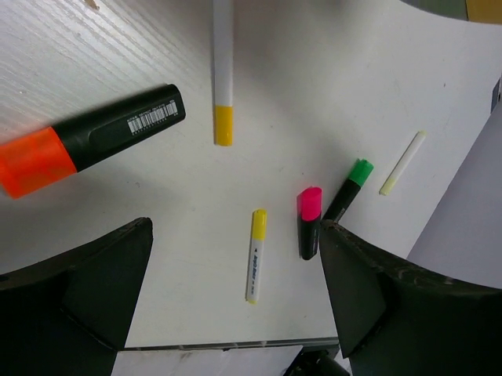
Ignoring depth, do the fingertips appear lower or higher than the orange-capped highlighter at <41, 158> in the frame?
lower

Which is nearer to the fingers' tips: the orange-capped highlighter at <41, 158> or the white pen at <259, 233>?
the orange-capped highlighter

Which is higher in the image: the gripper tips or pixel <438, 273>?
the gripper tips

